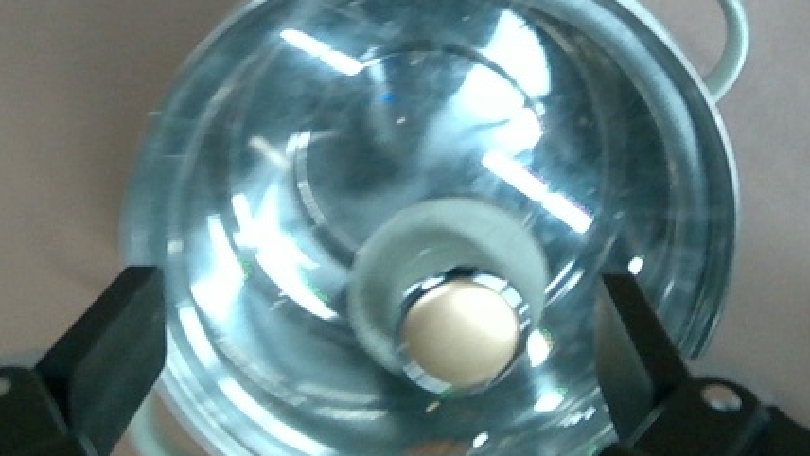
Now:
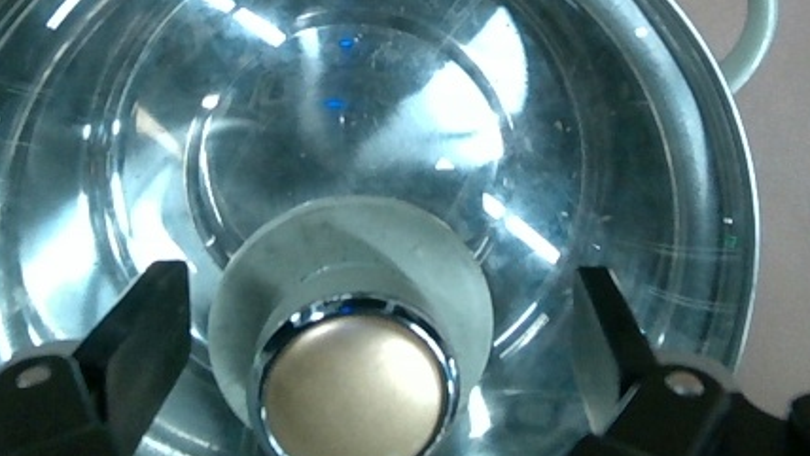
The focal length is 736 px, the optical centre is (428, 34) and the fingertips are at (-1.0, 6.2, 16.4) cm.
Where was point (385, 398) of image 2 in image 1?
[480, 334]
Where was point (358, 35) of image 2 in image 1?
[416, 60]
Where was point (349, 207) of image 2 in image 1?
[443, 205]
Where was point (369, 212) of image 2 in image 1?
[457, 208]
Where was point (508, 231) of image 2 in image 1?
[552, 214]
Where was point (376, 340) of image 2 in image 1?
[471, 297]
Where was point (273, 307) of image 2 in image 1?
[397, 279]
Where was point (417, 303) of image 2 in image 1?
[495, 270]
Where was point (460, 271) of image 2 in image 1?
[523, 246]
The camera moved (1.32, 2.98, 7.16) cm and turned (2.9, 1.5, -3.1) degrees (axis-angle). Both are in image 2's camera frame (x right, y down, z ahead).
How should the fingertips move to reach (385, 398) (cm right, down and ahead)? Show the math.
Same point in image 1: (480, 334)
Lens distortion: small
With the camera's turn undone = (480, 334) rotated by (-2.9, -1.5, 3.1) degrees = (444, 380)
Disparity in x = 444 - 385 = 59 px
Pixels from centre = 444 - 428 = 16 px
Depth = (focal length * move right - pixels from centre * move ahead) / disparity = (736 * 1.32 - 16 * 7.16) / 59 = (971.52 - 114.56) / 59 = 856.96 / 59 = 14.5 cm
Right of the camera = (x - centre x) * depth / focal length = (385 - 428) * 14.5 / 736 = -0.8 cm
Down from the camera = (y - centre y) * depth / focal length = (398 - 34) * 14.5 / 736 = 7.2 cm
From the fingertips = (right, down, depth) - fingertips = (-0.8, 7.2, 14.5) - (-1.0, 6.2, 16.4) = (0.2, 1.0, -1.9) cm
Would the fingertips close on that exact spot? yes
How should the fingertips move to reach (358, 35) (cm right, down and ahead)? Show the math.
Same point in image 1: (416, 60)
Lens distortion: small
With the camera's turn undone = (416, 60) rotated by (-2.9, -1.5, 3.1) degrees = (394, 96)
Disparity in y = 96 - 35 = 61 px
Pixels from centre = 96 - 34 = 62 px
Depth = (focal length * move down - pixels from centre * move ahead) / disparity = (736 * 2.98 - 62 * 7.16) / 61 = (2193.28 - 443.92) / 61 = 1749.36 / 61 = 28.7 cm
Right of the camera = (x - centre x) * depth / focal length = (358 - 428) * 28.7 / 736 = -2.7 cm
Down from the camera = (y - centre y) * depth / focal length = (35 - 34) * 28.7 / 736 = 0.0 cm
From the fingertips = (right, down, depth) - fingertips = (-2.7, 0.0, 28.7) - (-1.0, 6.2, 16.4) = (-1.7, -6.2, 12.3) cm
Would the fingertips close on that exact spot? no
